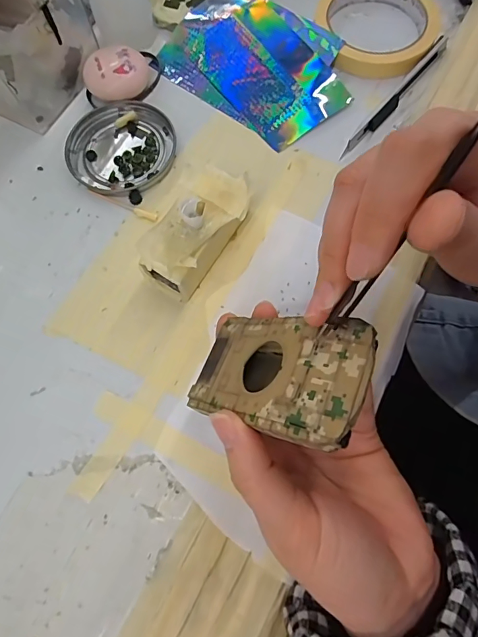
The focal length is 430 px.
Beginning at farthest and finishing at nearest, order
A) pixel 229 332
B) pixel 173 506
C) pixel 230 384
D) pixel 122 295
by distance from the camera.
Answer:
pixel 122 295, pixel 173 506, pixel 229 332, pixel 230 384

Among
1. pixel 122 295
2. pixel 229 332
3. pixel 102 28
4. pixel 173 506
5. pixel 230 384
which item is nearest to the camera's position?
pixel 230 384

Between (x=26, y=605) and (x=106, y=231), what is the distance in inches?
8.48

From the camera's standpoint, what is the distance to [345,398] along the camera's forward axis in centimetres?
15.5

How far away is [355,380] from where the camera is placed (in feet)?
0.511

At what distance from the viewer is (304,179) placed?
0.988 ft

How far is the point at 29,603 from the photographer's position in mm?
245

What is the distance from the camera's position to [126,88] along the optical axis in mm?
309

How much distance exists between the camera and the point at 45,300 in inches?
11.31

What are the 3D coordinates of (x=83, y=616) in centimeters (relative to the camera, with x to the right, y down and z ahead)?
(-7.9, 14.8, 24.2)

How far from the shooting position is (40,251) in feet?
0.973

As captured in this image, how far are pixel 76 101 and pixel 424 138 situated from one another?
11.80 inches

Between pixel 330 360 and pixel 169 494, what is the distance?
13.9 cm

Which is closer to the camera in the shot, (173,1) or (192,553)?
(192,553)

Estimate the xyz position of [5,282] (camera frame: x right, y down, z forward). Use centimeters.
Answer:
(-15.7, -2.7, 29.3)

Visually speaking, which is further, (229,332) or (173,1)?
(173,1)

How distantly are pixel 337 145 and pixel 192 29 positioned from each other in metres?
0.162

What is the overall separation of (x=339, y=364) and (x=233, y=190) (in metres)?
0.144

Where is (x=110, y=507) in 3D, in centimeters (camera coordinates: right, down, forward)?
(-7.1, 10.1, 25.5)

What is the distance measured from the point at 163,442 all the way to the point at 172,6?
1.171ft

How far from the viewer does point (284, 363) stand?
18.4cm

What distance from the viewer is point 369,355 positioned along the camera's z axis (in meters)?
0.157
